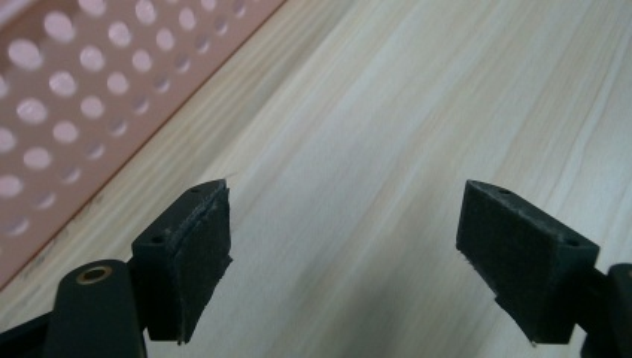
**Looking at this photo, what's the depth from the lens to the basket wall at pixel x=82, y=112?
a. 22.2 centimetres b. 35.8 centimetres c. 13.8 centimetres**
c.

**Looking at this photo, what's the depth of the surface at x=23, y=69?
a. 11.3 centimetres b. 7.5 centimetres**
a.

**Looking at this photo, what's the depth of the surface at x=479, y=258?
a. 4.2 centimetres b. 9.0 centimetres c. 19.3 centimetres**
b.

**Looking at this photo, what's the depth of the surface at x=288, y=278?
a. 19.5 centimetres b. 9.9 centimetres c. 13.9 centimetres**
c.

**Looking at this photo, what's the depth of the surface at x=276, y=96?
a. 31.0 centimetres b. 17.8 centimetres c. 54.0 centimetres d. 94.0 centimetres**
b.

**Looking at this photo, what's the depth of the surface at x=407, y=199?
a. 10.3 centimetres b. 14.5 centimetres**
b.

